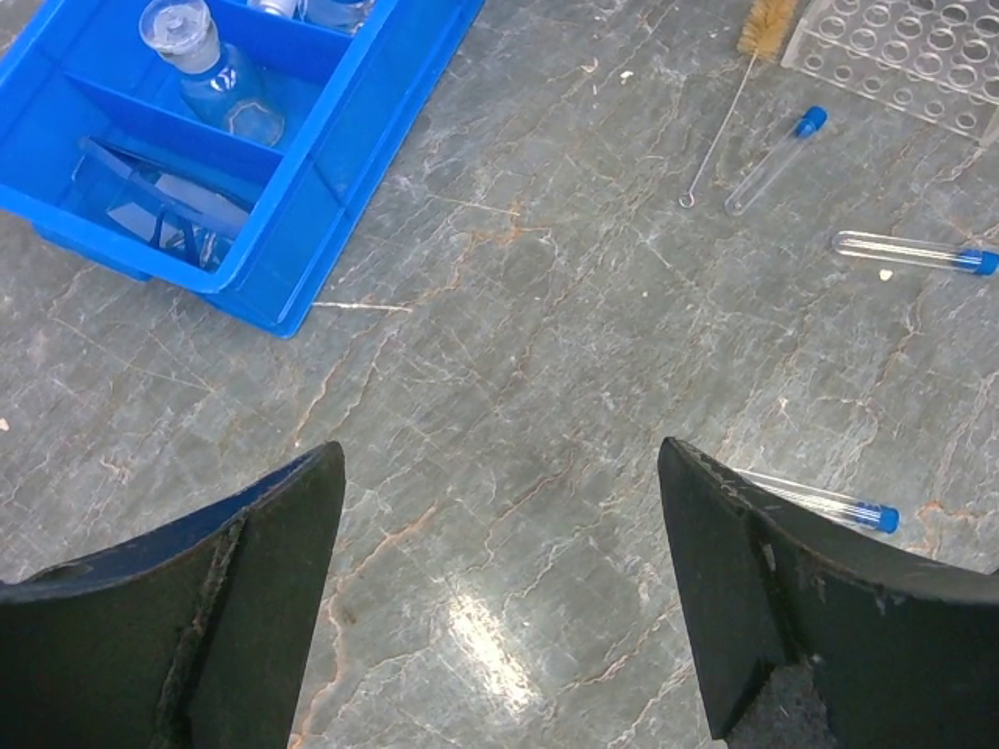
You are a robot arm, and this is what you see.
(1) In photo terms, if a rope tied to the blue-capped test tube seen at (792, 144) is pulled rightwards, does the blue-capped test tube move away from the centre or toward the centre?
Solution: away from the centre
(2) If a crop mistakenly cut the blue-capped test tube out of the photo, which half was removed, left or right?
Solution: right
